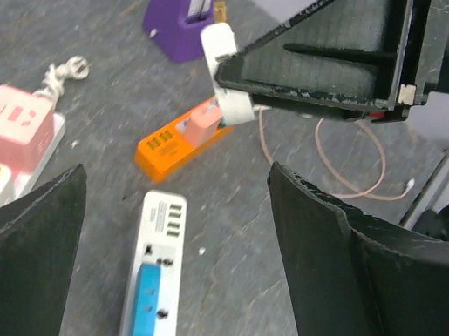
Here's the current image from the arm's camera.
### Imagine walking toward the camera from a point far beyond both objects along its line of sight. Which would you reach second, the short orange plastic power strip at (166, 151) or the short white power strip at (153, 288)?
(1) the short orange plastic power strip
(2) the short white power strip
2

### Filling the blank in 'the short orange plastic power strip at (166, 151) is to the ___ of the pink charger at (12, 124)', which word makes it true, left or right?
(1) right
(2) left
1

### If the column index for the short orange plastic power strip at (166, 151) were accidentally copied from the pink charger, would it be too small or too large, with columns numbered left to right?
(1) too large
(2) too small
2

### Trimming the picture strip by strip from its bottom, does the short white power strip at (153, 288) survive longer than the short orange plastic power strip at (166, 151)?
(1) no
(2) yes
1

